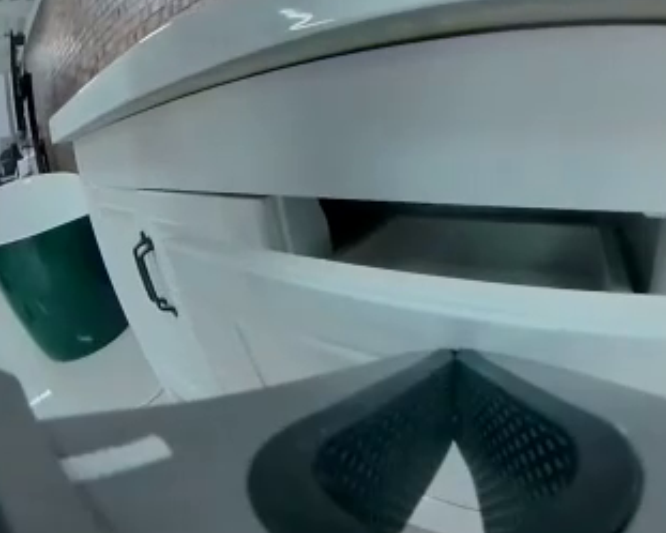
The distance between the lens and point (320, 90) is 180mm.
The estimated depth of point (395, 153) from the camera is 168mm.
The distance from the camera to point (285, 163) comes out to 227mm.
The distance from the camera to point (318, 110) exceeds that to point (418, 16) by 81mm.
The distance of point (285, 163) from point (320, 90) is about 61mm.
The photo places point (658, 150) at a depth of 83mm.
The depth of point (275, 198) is 273mm.
